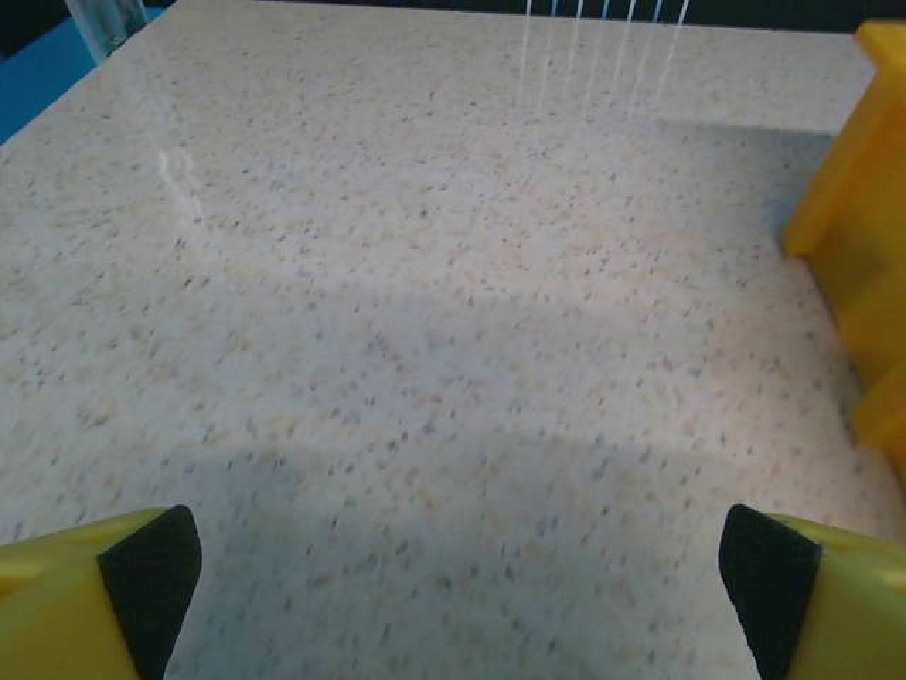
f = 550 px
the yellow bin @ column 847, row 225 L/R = Right
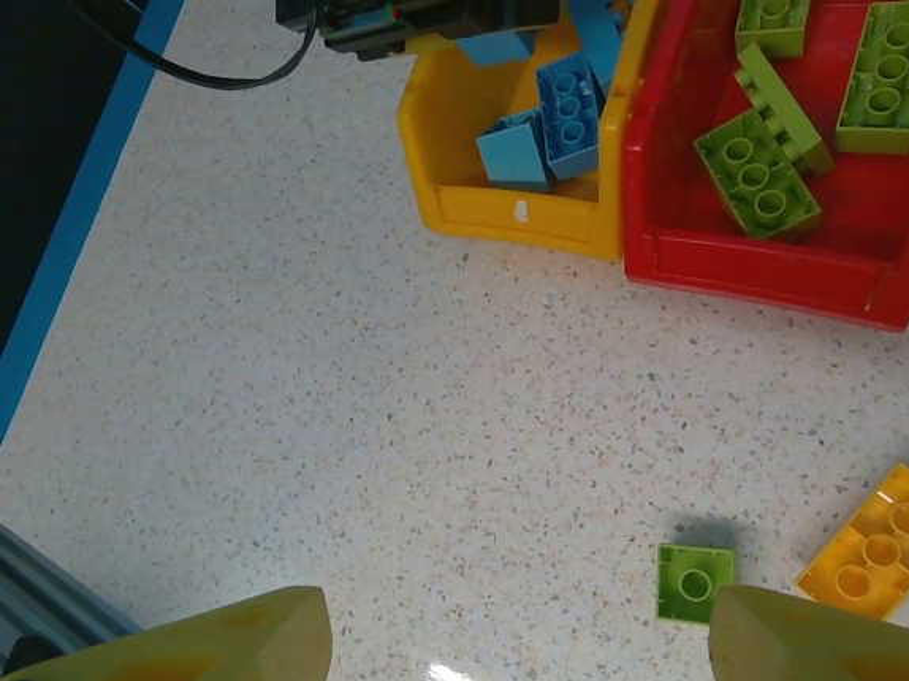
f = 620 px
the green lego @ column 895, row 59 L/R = Right
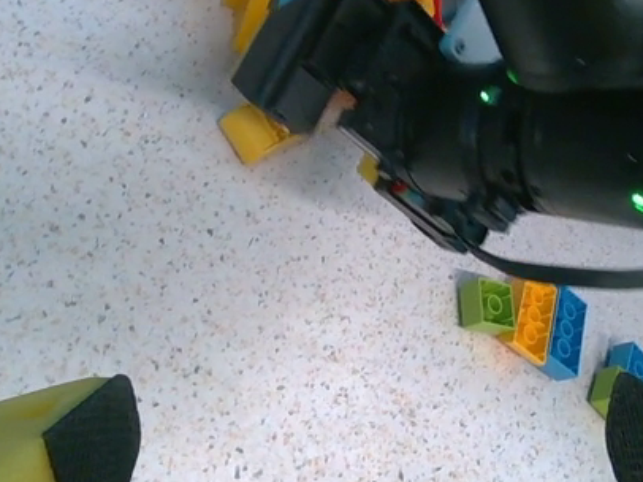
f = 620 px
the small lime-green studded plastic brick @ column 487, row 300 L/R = Right
